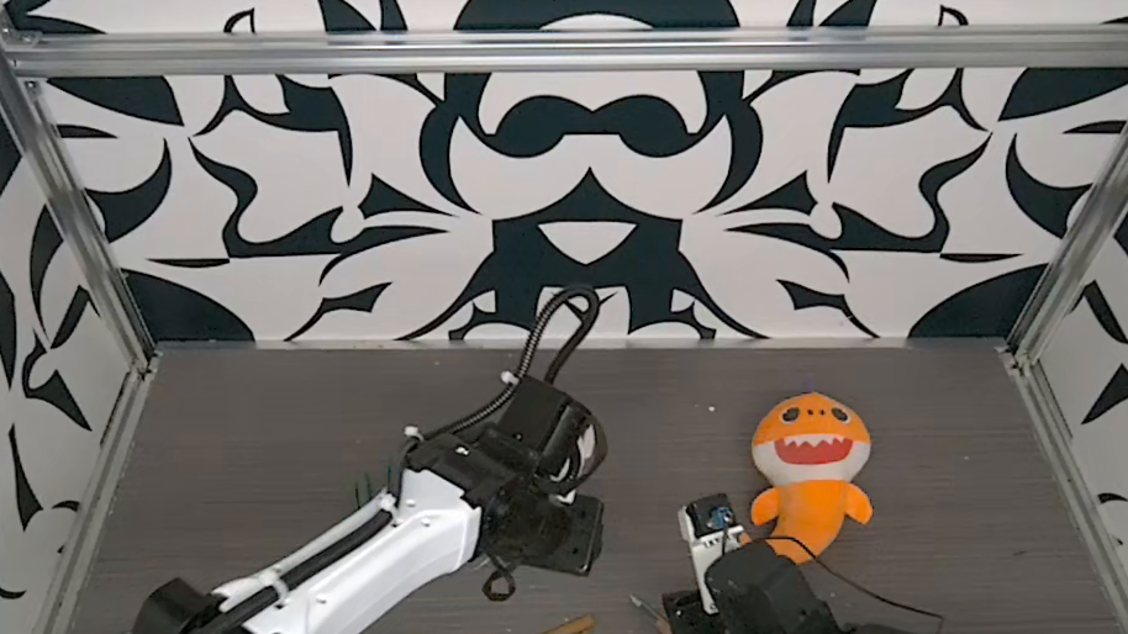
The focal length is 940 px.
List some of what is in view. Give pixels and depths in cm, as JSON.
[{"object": "orange shark plush toy", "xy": [808, 448], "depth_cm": 103.0}]
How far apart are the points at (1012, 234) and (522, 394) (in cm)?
79.5
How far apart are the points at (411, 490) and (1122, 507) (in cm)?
90.7
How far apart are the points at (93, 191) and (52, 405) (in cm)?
26.0
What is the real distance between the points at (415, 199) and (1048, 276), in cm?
81.2
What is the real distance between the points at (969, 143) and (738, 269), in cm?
29.9
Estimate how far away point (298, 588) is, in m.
0.517
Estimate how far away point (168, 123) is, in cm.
105.1
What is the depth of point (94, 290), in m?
1.190
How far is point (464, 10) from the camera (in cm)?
95.1
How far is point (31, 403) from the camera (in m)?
1.058
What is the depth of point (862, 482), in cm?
104.4
